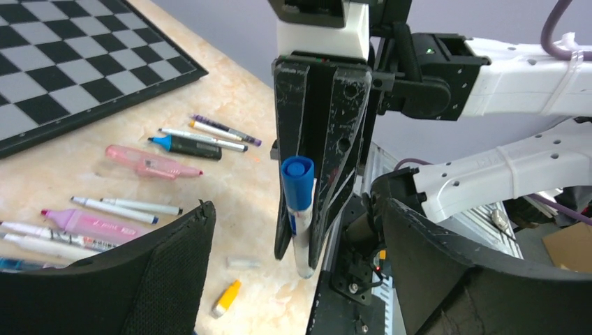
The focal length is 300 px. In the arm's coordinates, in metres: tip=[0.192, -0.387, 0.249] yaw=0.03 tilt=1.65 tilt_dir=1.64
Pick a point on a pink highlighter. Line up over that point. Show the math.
Pink highlighter: at (89, 225)
Spot straight below the gripper: (178, 334)
Gap right in the image: about -0.114 m
Gap up in the image: about 0.076 m
Image right, in the arm's axes = (cos(yaw), sin(yaw)) = (cos(0.03), sin(0.03)) = (1.000, 0.030)
Image up, in the arm's axes = (-sin(yaw), cos(yaw)) = (-0.030, 1.000)
Move = gap right * image right + gap up * image up = -0.114 * (1.000, 0.030) + 0.076 * (-0.030, 1.000) = (-0.116, 0.073) m
Goal = tip + move = (0.192, -0.387) + (-0.116, 0.073) = (0.076, -0.314) m
Length of the move = sqrt((-0.116)^2 + 0.073^2) = 0.137 m
Lined up before moving (within 0.02 m)? 0.137 >= 0.02, so no
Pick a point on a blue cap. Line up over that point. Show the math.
Blue cap: at (299, 164)
Spot straight below the gripper: (178, 334)
Gap right in the image: about -0.007 m (measured parallel to the ground, though from here the point appears right of the landing spot)
Gap up in the image: about 0.018 m
Image right, in the arm's axes = (cos(yaw), sin(yaw)) = (cos(0.03), sin(0.03)) = (1.000, 0.030)
Image up, in the arm's axes = (-sin(yaw), cos(yaw)) = (-0.030, 1.000)
Move = gap right * image right + gap up * image up = -0.007 * (1.000, 0.030) + 0.018 * (-0.030, 1.000) = (-0.008, 0.018) m
Goal = tip + move = (0.192, -0.387) + (-0.008, 0.018) = (0.184, -0.369) m
Length of the move = sqrt((-0.008)^2 + 0.018^2) = 0.01970 m
Lined up before moving (within 0.02 m)? 0.01970 < 0.02, so yes
